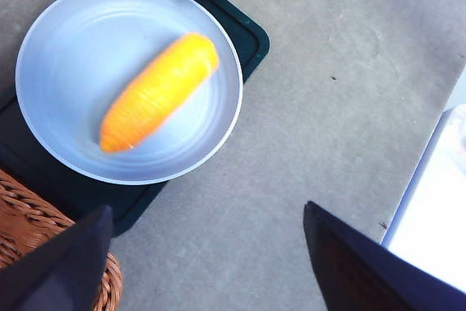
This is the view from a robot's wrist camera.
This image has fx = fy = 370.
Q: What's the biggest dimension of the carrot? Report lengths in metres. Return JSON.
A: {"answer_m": 0.147}
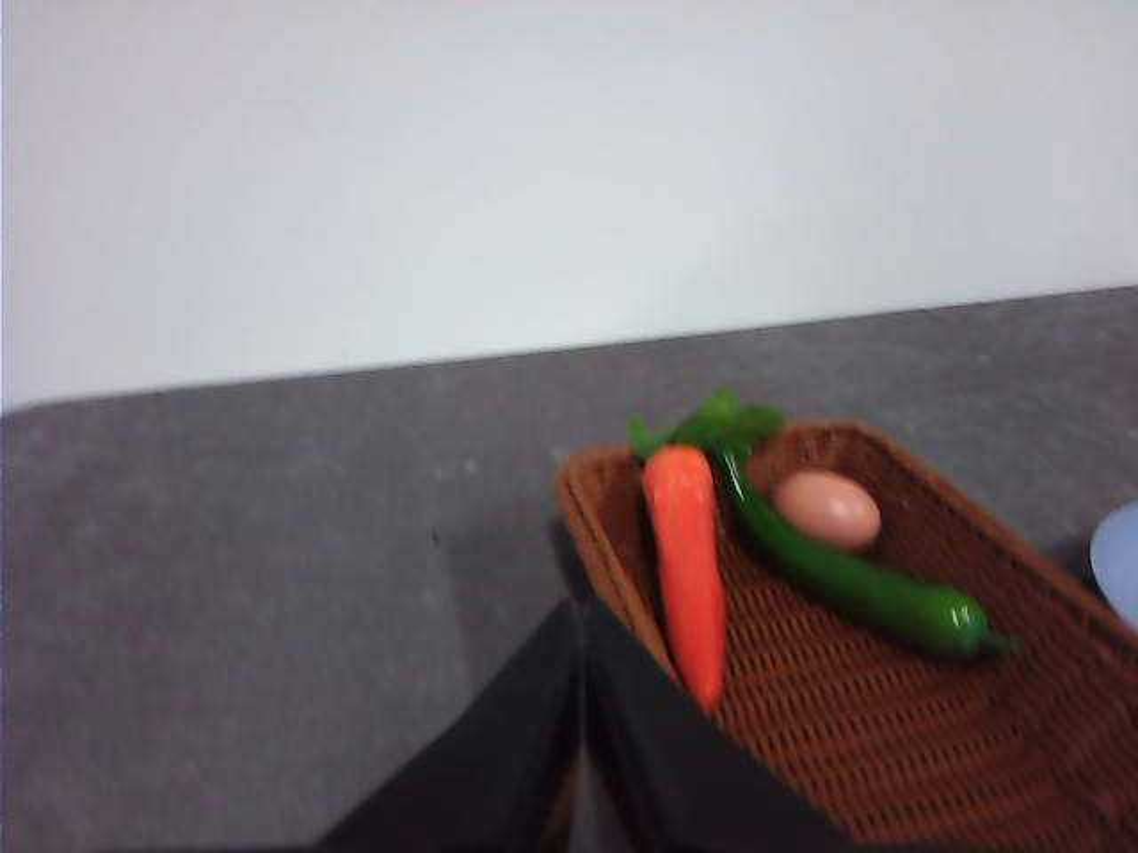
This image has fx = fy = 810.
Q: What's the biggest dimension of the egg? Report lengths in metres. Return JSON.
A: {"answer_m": 0.055}
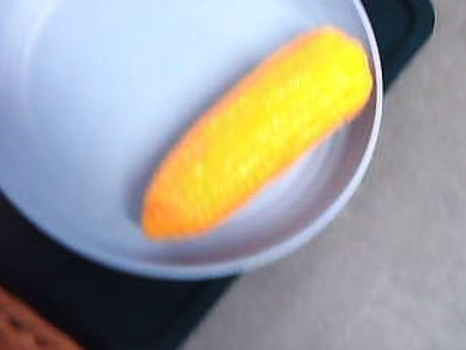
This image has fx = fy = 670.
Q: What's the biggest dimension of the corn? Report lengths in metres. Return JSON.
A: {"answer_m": 0.141}
